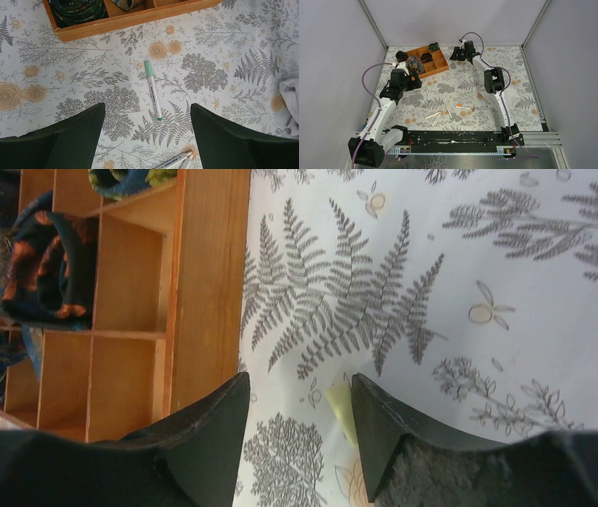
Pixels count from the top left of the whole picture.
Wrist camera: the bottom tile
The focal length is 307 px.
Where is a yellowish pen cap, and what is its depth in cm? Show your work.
Position in the image: (341, 407)
Endpoints: (335, 383), (351, 446)
Size in the image = √((351 - 335)² + (446 - 383)²) = 65 px
True size ≈ 3.2 cm
Distance from the camera = focal length × true size / size in the image = 307 × 3.2 / 65 = 15.1 cm
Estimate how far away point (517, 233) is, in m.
0.12
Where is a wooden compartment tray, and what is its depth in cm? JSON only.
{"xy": [204, 289], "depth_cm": 17.0}
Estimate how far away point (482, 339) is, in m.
0.12
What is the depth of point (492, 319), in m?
0.12
